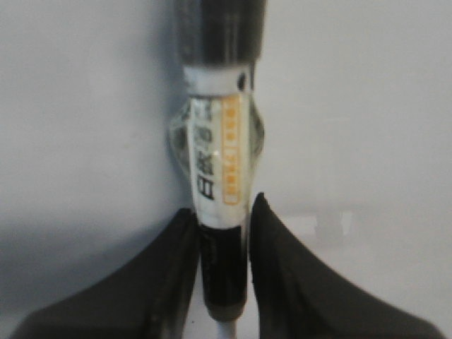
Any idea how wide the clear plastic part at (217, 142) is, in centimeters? Roughly 2.8 centimeters.
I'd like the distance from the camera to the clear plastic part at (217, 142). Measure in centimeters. 10.4 centimeters or so.
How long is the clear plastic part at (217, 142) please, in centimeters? About 4.2 centimeters.
